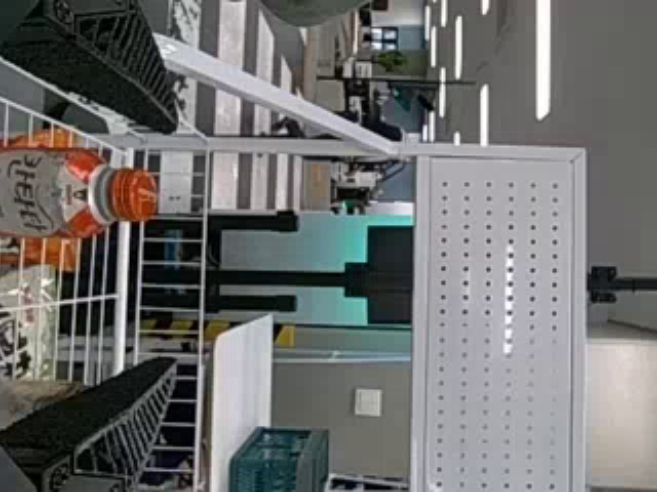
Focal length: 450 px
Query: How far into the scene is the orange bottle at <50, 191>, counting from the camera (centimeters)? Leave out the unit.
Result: 30
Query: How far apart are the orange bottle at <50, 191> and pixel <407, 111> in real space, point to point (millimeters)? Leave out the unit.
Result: 7979
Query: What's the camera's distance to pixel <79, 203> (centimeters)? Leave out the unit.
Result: 31
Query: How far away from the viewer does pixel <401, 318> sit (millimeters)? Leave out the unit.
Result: 1483
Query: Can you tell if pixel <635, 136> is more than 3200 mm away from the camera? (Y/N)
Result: N.
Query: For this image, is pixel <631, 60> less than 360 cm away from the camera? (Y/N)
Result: Y.
